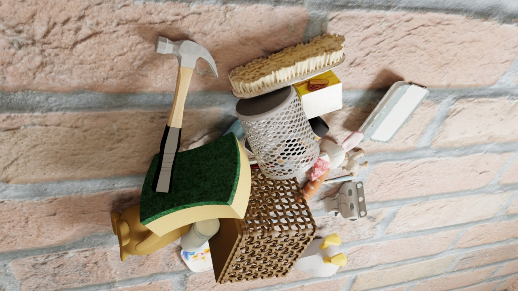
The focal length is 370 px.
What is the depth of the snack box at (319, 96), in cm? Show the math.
Edges: (300, 101), (342, 85)
Real size across the view ≈ 10.9 cm
Apparent size = √((342 − 300)² + (101 − 85)²) = 45 px
Depth = focal length × real size ÷ apparent size = 370 × 10.9 ÷ 45 = 89.6 cm
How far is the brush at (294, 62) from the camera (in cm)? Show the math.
Edges: (232, 87), (343, 46)
Real size across the view ≈ 26.4 cm
Apparent size = √((343 − 232)² + (87 − 46)²) = 118 px
Depth = focal length × real size ÷ apparent size = 370 × 26.4 ÷ 118 = 82.8 cm
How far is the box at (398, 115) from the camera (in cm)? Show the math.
Edges: (414, 83), (371, 140)
Real size across the view ≈ 20.1 cm
Apparent size = √((414 − 371)² + (140 − 83)²) = 71 px
Depth = focal length × real size ÷ apparent size = 370 × 20.1 ÷ 71 = 104.7 cm
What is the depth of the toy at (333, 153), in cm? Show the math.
Edges: (313, 164), (367, 164)
Real size across the view ≈ 14.8 cm
Apparent size = 367 − 313 = 54 px
Depth = focal length × real size ÷ apparent size = 370 × 14.8 ÷ 54 = 101.4 cm
